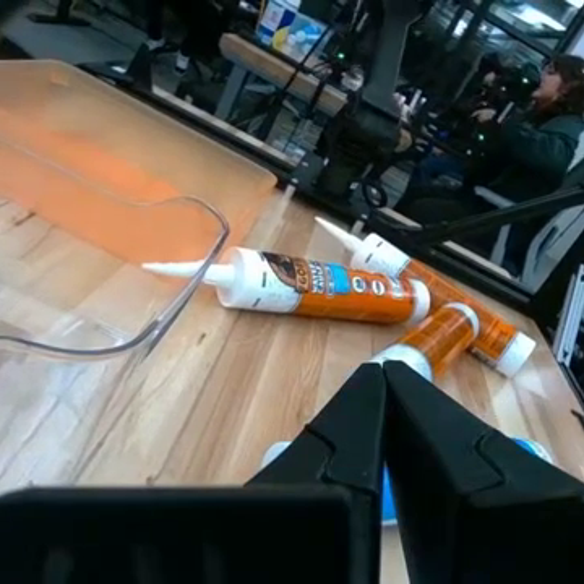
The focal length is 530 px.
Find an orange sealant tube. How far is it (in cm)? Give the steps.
Pixel: (429, 347)
Edges: (417, 328), (446, 367)
Span in the image = √((446 − 417)² + (367 − 328)²) = 49 px
Real span ≈ 4.5 cm
Depth = focal length × real span ÷ span in the image = 530 × 4.5 ÷ 49 = 48.7 cm
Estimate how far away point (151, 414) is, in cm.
30.7
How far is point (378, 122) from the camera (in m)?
0.700
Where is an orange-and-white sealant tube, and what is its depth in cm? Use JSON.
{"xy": [266, 283], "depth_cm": 42.5}
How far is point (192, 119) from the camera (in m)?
0.813
